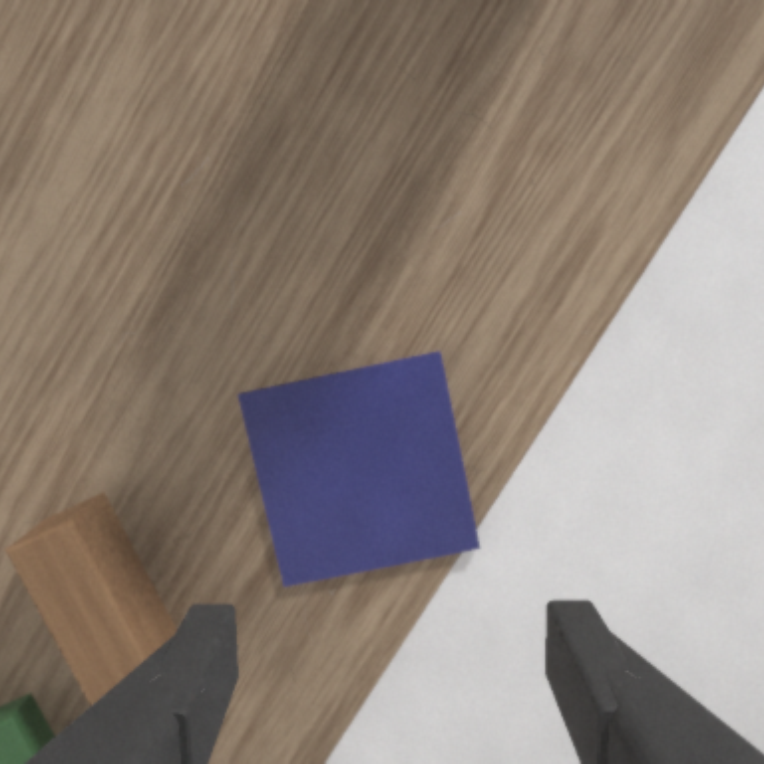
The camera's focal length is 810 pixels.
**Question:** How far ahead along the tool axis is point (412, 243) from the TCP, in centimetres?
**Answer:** It's 10.6 centimetres.

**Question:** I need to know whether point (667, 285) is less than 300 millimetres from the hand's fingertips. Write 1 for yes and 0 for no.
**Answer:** 1

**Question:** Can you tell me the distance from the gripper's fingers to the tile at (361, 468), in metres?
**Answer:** About 0.104 metres from the tile at (361, 468).

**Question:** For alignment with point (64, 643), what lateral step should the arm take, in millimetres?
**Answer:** I'd say 99 millimetres left.

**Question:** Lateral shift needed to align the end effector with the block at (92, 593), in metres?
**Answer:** 0.089 metres left, more or less.

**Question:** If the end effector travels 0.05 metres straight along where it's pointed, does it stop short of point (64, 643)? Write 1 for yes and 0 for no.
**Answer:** 1

